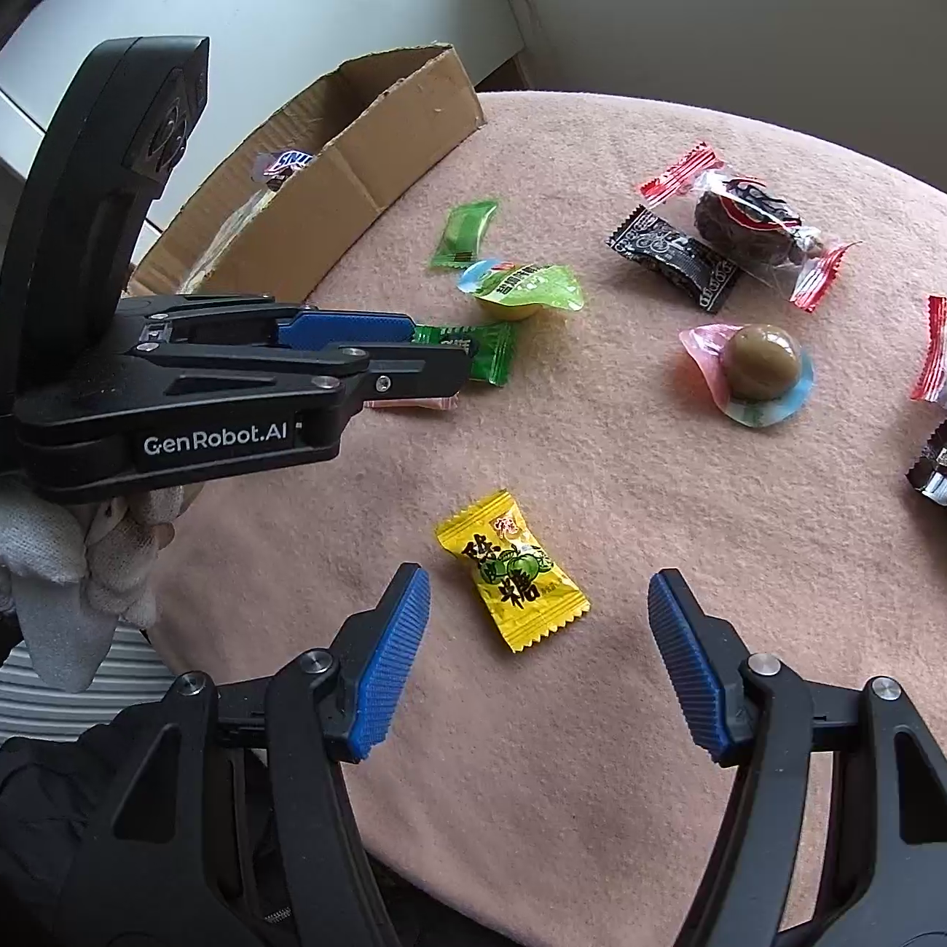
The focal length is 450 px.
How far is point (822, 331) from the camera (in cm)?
13.8
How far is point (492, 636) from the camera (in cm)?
13.9
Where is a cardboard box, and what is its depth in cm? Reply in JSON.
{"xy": [384, 116], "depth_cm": 17.5}
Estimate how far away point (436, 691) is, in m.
0.137
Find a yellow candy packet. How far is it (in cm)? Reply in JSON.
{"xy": [529, 596], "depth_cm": 13.3}
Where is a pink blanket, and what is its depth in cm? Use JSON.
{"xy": [541, 787], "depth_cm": 11.9}
